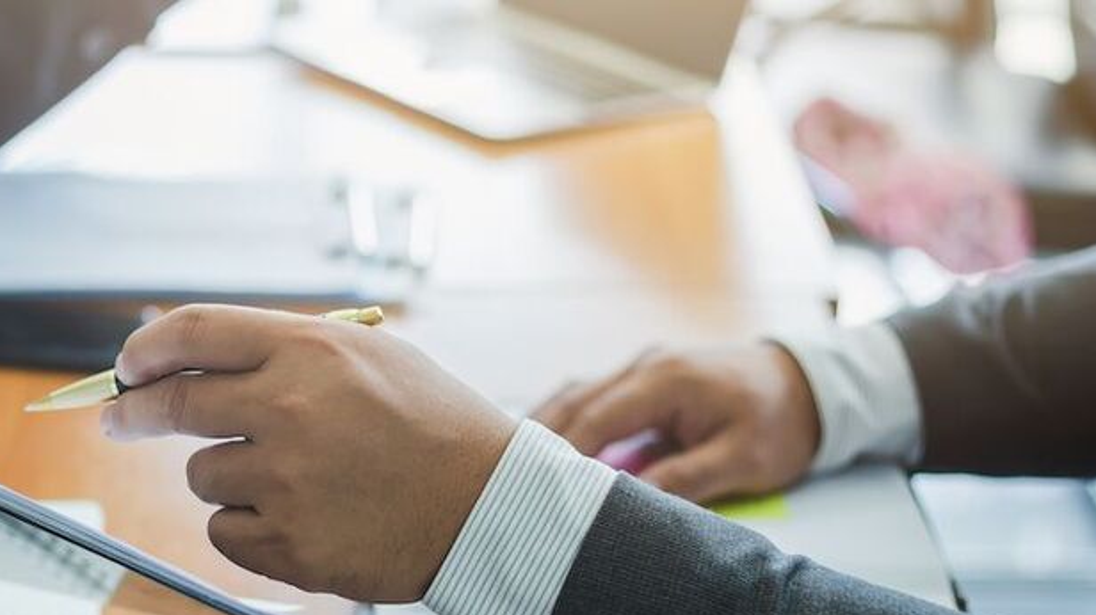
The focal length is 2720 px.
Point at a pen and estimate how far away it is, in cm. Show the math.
Location: (112, 386)
Edge pixels: (22, 409), (378, 308)
Apparent size = sqrt((378 - 22)**2 + (409 - 308)**2) = 370 px
Physical size ~ 12.0 cm
Depth = focal length * physical size / apparent size = 2720 * 12.0 / 370 = 88.2 cm
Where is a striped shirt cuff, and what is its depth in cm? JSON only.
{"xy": [522, 544], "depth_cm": 84.4}
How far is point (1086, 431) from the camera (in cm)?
108.9
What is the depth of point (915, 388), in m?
1.082
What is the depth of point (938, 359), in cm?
109.0
